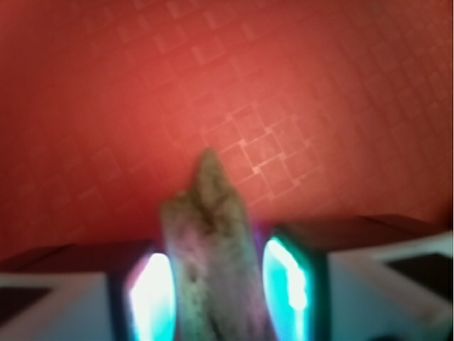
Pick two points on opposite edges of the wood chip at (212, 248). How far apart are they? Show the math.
Physical span ≈ 2.3 cm
Opposite edges: (167, 254), (254, 243)
Span in the image = sqrt((254 - 167)^2 + (254 - 243)^2) = 88 px
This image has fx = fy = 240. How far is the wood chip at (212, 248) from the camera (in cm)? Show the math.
Depth = focal length * physical span / span in the image = 240 * 2.3 / 88 = 6.3 cm
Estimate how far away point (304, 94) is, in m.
0.06
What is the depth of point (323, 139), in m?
0.06
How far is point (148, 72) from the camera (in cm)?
6.1
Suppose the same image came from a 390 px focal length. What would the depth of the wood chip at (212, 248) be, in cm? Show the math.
Depth = focal length * physical span / span in the image = 390 * 2.3 / 88 = 10.2 cm
